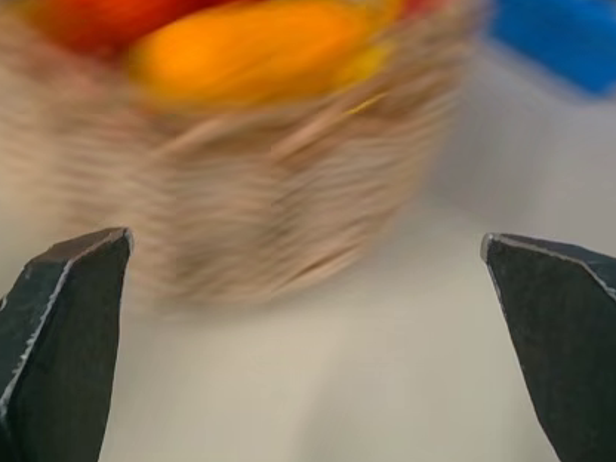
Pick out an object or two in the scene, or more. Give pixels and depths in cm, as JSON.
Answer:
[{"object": "wicker basket", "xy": [199, 200], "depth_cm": 16.6}]

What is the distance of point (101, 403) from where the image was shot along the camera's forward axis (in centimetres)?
8.3

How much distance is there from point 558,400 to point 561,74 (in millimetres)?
314

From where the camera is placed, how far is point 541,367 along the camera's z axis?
0.091 m

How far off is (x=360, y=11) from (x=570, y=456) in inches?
7.32

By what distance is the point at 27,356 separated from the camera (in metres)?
0.061

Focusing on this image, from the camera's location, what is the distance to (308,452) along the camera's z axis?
199 mm

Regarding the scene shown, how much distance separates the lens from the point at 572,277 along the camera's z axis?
82 millimetres

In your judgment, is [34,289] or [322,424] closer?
[34,289]

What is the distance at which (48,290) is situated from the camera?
0.069 meters

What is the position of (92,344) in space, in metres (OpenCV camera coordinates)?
(-0.030, 0.016, 0.080)

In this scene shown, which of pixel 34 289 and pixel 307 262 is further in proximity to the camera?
pixel 307 262

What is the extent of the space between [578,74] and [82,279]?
1.142 feet

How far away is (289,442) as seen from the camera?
0.655 feet

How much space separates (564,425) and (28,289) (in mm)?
74

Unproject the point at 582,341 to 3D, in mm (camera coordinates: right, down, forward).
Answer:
(36, 14, 80)

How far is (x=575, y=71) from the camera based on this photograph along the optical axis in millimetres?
348
